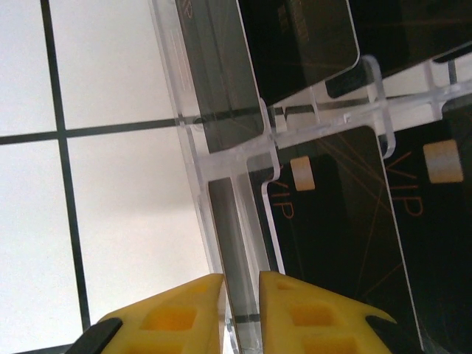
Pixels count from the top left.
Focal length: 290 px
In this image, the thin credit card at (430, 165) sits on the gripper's right.
